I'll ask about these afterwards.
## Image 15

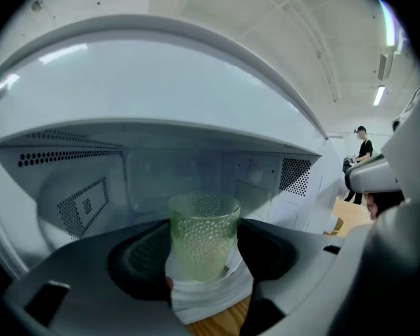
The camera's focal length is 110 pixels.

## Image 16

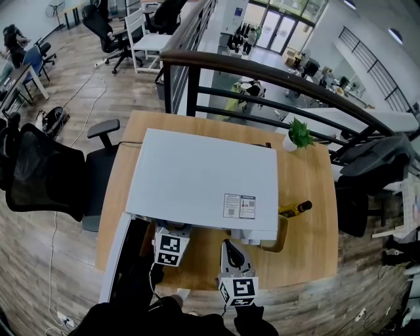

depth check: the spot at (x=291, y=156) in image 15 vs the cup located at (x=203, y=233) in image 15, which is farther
the spot at (x=291, y=156) in image 15
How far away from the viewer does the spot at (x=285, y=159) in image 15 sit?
about 16.9 cm
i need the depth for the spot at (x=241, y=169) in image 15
about 27.4 cm
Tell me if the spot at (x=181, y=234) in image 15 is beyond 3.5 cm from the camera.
yep
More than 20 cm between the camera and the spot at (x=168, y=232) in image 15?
nope
